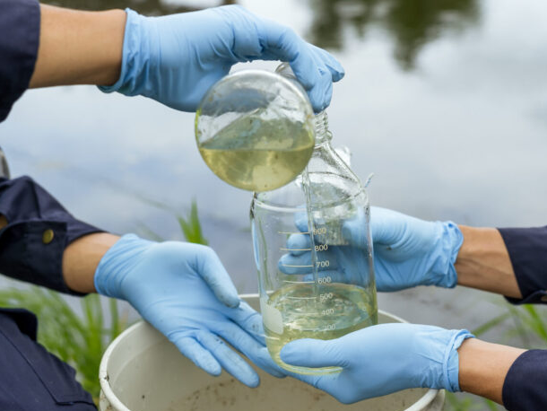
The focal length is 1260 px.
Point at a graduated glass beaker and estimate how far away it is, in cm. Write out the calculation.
Position in the image: (314, 255)
Edge pixels: (307, 372), (323, 113)
Size in the image = sqrt((323 - 307)**2 + (372 - 113)**2) = 259 px
Real size ~ 23.5 cm
Distance = focal length * real size / size in the image = 1260 * 23.5 / 259 = 114.3 cm
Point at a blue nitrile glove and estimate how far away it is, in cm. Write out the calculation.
Position in the image: (212, 55)
Edge pixels: (122, 53), (341, 65)
Size in the image = sqrt((341 - 122)**2 + (65 - 53)**2) = 219 px
Real size ~ 18.1 cm
Distance = focal length * real size / size in the image = 1260 * 18.1 / 219 = 104.1 cm
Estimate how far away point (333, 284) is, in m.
1.146
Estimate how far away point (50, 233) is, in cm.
128.9
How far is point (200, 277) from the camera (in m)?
1.234
